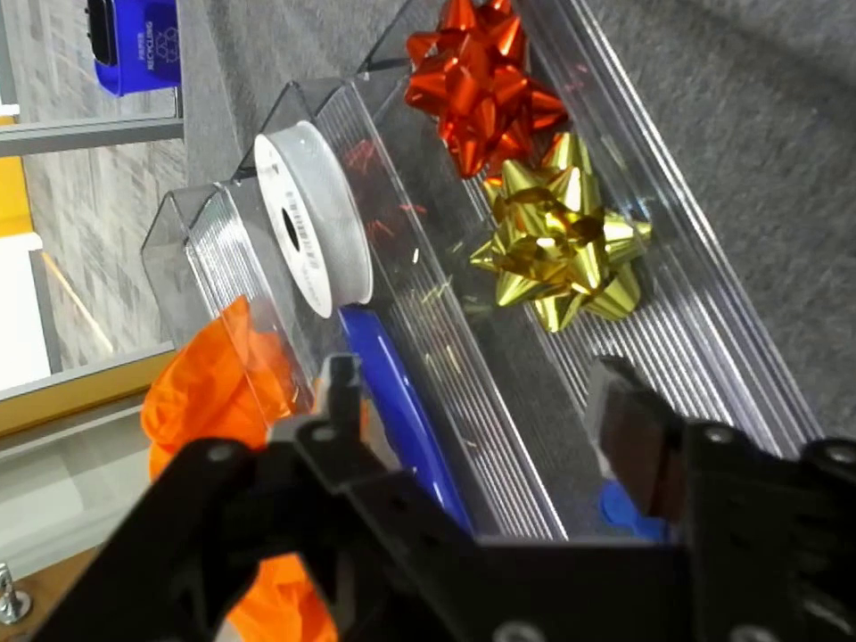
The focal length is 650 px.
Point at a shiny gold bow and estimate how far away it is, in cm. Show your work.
Location: (563, 246)
Edge pixels: (500, 175), (619, 318)
Apparent size = √((619 - 500)² + (318 - 175)²) = 186 px
Physical size ≈ 6.8 cm
Depth = focal length · physical size / apparent size = 650 · 6.8 / 186 = 23.8 cm
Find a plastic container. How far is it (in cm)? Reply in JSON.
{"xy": [135, 41], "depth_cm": 151.0}
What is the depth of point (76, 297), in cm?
398.1
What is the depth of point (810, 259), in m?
0.192
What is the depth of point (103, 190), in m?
3.047
